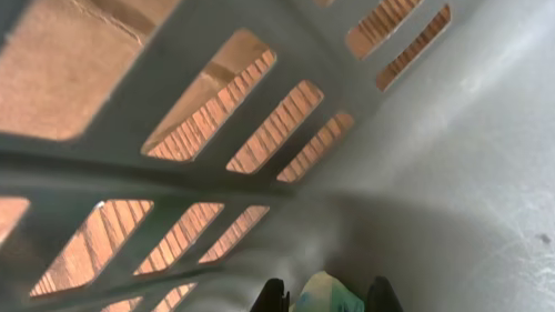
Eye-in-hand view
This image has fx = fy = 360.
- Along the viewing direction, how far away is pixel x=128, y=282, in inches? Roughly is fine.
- 4 in
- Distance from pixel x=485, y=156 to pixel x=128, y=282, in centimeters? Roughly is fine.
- 11 cm
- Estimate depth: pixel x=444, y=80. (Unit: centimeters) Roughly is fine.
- 11 cm
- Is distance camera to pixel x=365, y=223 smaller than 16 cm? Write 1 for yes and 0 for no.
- 1
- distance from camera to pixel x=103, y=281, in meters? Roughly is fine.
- 0.08 m
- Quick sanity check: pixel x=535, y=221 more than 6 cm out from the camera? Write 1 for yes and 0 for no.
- 1
